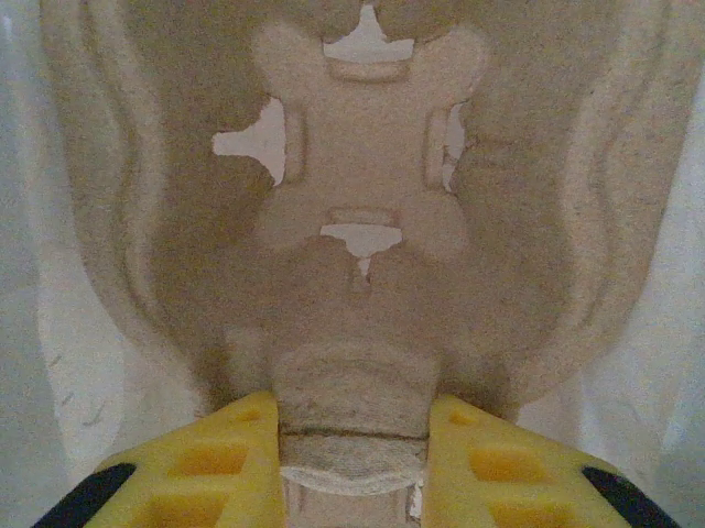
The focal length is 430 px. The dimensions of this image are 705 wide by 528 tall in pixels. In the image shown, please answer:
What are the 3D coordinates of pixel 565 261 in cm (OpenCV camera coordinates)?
(4.0, -0.1, 7.9)

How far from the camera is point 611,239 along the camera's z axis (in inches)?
3.04

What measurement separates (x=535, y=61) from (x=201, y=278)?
7.4 cm

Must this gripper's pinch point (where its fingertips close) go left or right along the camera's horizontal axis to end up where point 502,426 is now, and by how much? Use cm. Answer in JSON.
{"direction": "right", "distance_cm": 2.6}

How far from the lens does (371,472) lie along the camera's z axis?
3.07 inches

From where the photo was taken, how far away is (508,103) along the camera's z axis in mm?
76

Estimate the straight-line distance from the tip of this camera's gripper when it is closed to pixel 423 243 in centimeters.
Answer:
4.1

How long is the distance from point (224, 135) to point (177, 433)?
0.055 m

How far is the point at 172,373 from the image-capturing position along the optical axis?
0.279 feet

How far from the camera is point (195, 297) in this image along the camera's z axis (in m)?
0.088

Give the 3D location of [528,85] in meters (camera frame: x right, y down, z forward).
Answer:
(0.030, -0.030, 0.073)

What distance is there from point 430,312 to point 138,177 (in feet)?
0.200

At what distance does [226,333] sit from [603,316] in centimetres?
7.4

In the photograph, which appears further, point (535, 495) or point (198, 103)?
point (198, 103)

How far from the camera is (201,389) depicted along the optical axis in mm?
86

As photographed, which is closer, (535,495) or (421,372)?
(535,495)

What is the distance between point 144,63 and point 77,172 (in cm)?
2.2

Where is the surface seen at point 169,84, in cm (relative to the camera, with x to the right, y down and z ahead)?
(-3.1, -3.1, 7.4)

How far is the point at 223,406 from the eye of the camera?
0.087 meters

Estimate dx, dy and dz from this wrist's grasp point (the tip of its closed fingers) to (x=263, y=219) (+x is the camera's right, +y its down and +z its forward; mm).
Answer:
(-20, -43, 1)

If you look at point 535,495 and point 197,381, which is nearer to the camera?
point 535,495

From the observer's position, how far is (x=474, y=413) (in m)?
0.082

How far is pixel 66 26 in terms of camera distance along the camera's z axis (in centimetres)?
6.6
